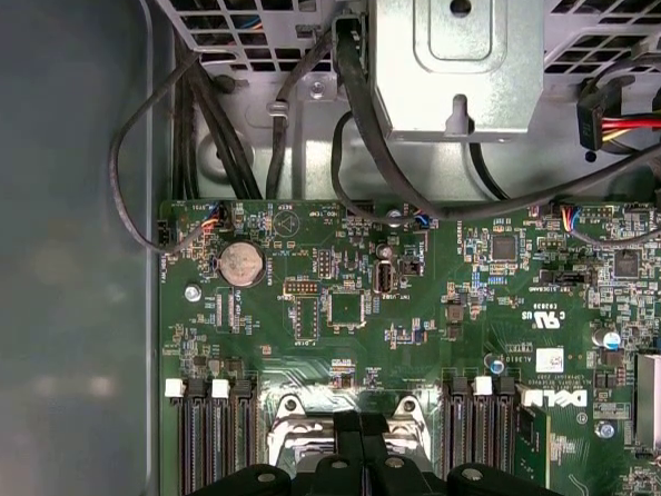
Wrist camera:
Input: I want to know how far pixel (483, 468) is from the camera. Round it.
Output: 11 cm
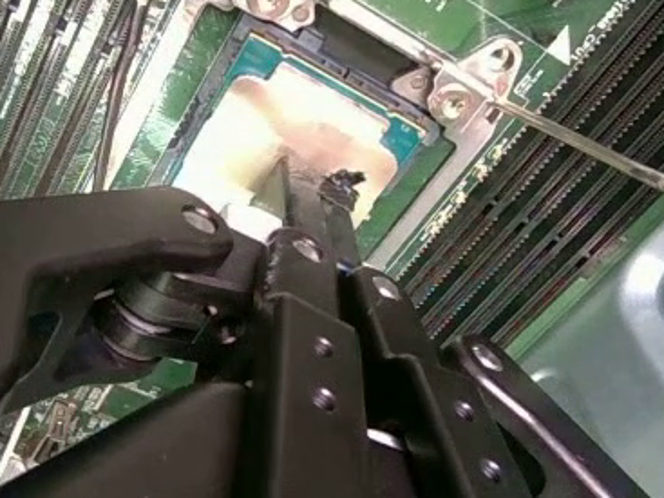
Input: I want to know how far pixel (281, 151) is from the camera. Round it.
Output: 16 cm
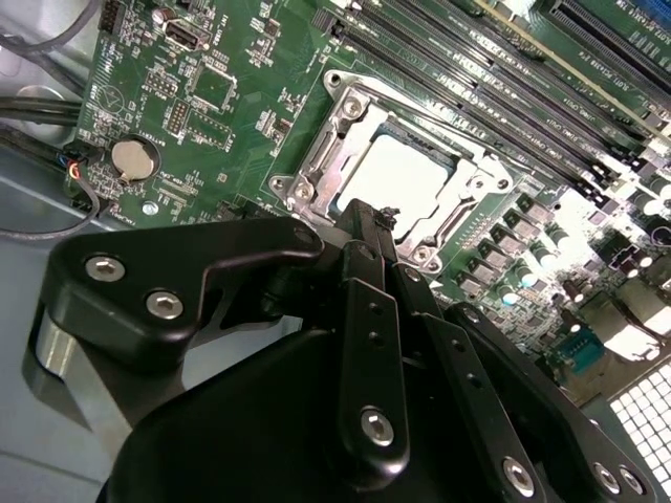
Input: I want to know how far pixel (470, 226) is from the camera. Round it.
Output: 21 cm
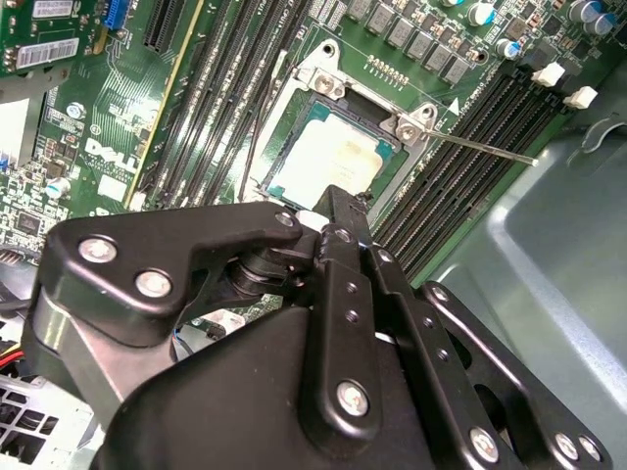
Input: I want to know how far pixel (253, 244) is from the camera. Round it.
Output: 10 cm
